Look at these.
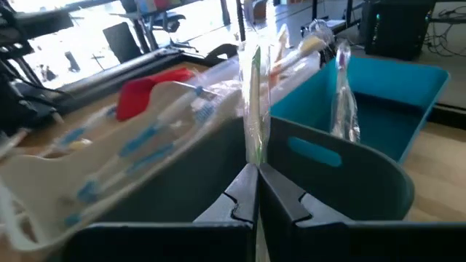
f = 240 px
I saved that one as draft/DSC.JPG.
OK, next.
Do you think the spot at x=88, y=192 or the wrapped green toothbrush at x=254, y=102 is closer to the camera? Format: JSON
{"result": "wrapped green toothbrush at x=254, y=102"}
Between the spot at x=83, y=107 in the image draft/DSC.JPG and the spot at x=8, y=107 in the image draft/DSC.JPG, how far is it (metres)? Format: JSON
{"result_m": 0.111}
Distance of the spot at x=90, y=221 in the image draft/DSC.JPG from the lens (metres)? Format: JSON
{"result_m": 0.146}
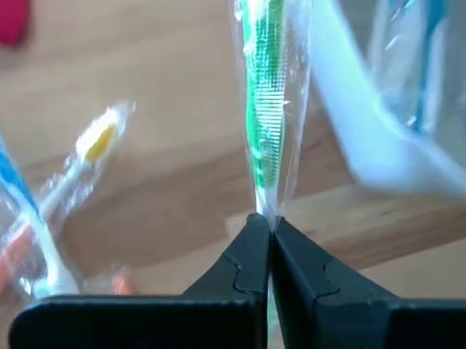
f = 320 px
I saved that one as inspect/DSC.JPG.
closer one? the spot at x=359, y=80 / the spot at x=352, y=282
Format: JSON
{"result": "spot at x=352, y=282"}
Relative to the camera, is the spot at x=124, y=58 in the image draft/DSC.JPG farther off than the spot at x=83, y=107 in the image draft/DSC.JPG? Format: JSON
{"result": true}
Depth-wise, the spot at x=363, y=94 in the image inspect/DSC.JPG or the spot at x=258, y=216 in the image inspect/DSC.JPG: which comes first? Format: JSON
{"result": "spot at x=258, y=216 in the image inspect/DSC.JPG"}
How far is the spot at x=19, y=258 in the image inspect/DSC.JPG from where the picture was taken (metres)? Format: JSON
{"result_m": 0.154}
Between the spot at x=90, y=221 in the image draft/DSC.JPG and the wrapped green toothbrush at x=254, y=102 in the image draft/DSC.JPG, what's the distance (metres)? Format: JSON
{"result_m": 0.126}
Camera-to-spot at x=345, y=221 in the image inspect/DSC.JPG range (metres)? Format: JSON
{"result_m": 0.167}
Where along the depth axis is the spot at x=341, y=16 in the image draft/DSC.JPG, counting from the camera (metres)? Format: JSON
{"result_m": 3.462}
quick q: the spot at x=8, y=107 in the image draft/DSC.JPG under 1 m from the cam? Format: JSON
{"result": true}
